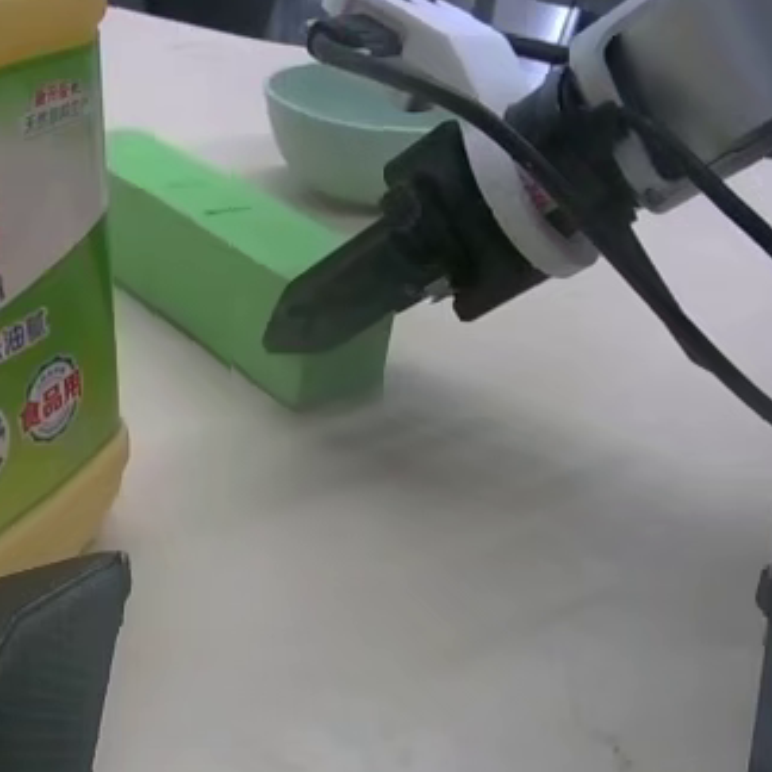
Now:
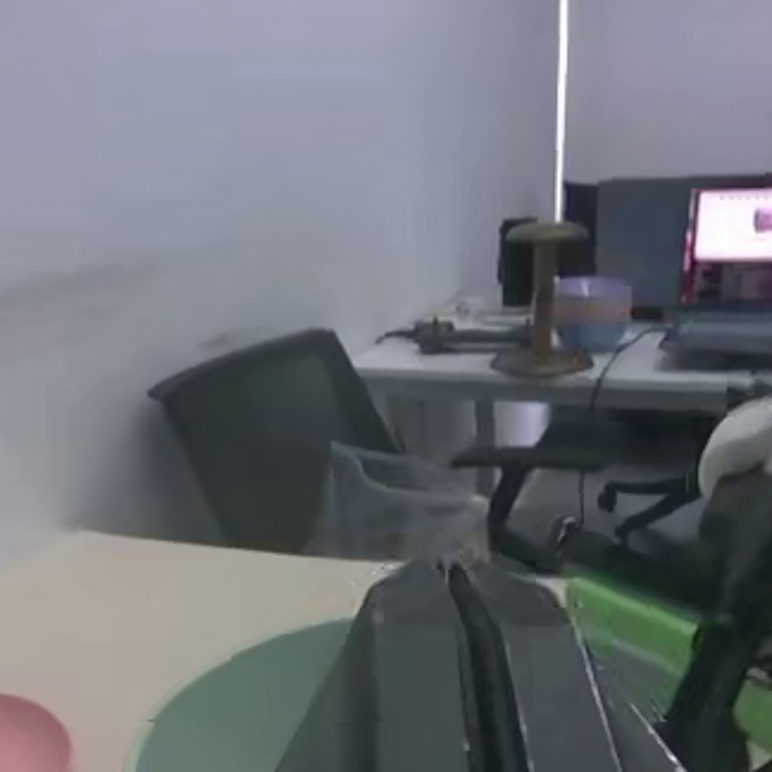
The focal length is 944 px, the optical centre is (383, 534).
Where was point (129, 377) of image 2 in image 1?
out of view
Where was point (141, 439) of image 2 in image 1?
out of view
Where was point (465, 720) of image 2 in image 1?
on the gripper
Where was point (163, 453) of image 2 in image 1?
out of view
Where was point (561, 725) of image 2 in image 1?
on the gripper
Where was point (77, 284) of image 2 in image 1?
out of view
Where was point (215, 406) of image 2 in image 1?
out of view
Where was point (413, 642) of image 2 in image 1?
on the gripper
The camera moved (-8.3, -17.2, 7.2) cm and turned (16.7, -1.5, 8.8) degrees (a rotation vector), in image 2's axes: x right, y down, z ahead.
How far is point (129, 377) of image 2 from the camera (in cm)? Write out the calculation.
Same point in image 1: out of view, so can't triangulate
Depth ~ 96.3 cm
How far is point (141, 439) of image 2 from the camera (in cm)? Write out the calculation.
Same point in image 1: out of view, so can't triangulate
Depth ~ 98.6 cm
